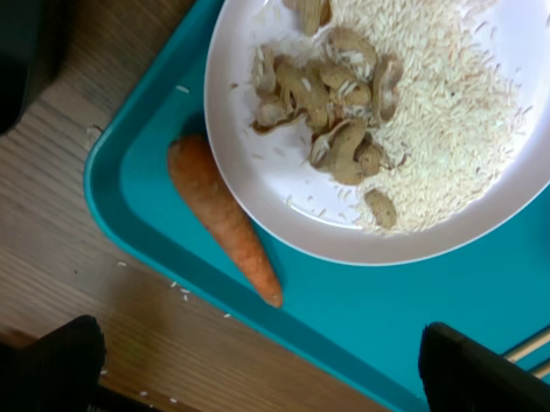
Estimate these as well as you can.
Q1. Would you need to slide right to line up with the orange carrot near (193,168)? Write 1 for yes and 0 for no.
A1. 0

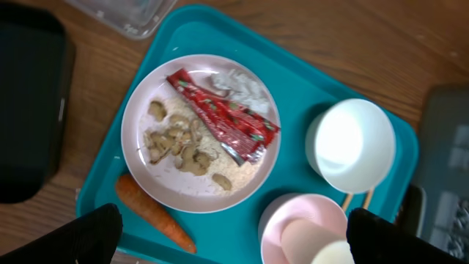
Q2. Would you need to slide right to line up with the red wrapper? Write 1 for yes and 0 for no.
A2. 1

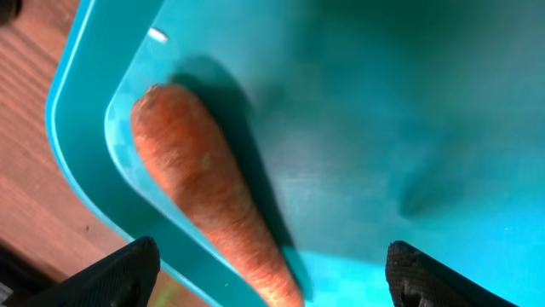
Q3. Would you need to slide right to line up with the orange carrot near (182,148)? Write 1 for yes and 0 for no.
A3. 0

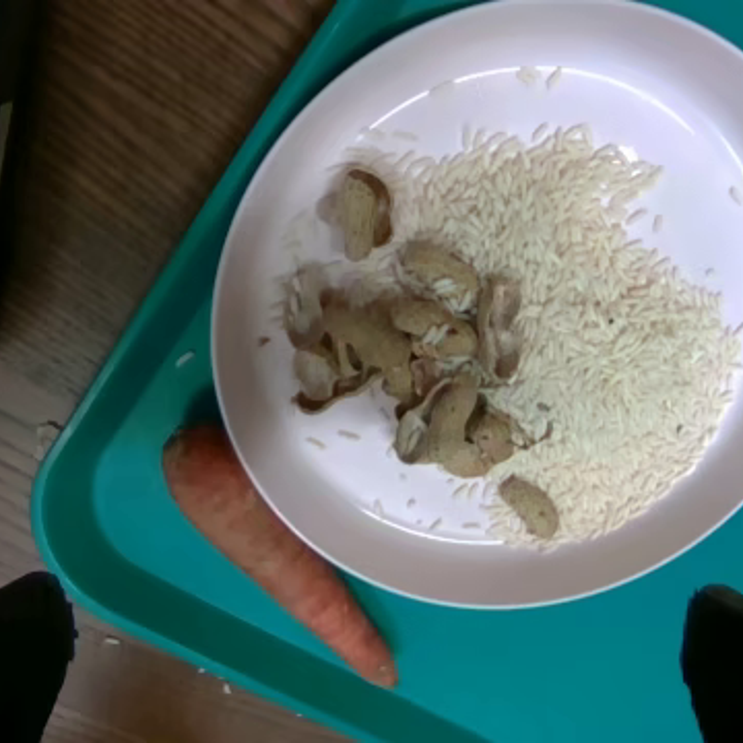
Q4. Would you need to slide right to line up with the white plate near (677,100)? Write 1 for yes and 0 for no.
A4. 1

